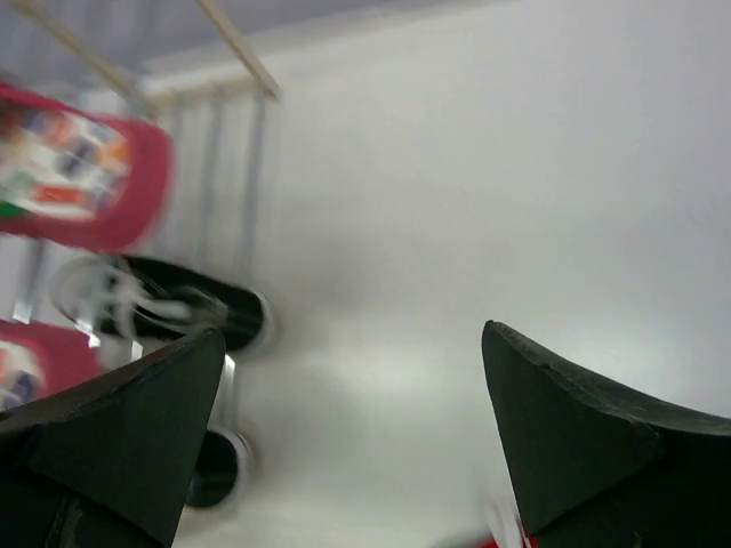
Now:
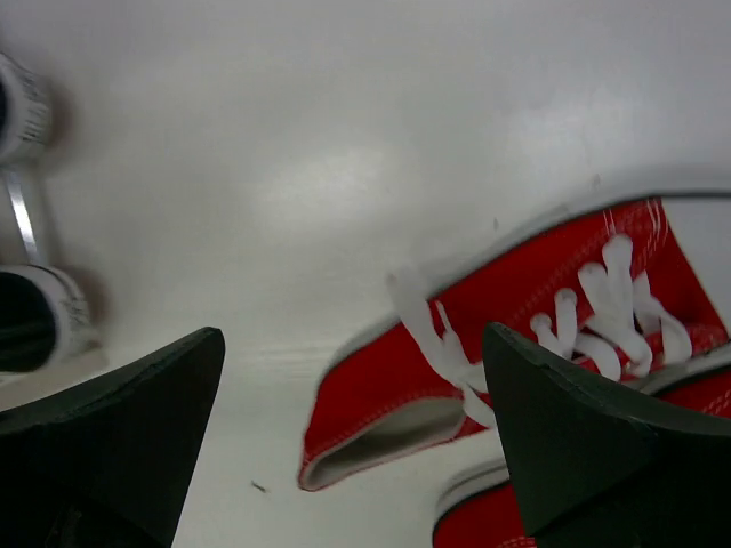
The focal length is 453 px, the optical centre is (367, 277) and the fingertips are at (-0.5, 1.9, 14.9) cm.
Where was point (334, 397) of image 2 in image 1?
out of view
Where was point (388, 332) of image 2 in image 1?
[484, 545]
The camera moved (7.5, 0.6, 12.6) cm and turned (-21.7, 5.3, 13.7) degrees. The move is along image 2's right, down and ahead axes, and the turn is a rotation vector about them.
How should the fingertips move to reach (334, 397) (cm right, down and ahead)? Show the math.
Match in image 1: out of view, so can't triangulate
Depth by eye: about 24.6 cm
Right of the camera = (x - centre x) * depth / focal length = (334 - 367) * 24.6 / 453 = -1.8 cm
Down from the camera = (y - centre y) * depth / focal length = (397 - 277) * 24.6 / 453 = 6.5 cm
From the fingertips = (right, down, depth) - fingertips = (-1.8, 6.5, 24.6) - (-0.5, 1.9, 14.9) = (-1.3, 4.6, 9.7) cm
Would the fingertips close on that exact spot? no
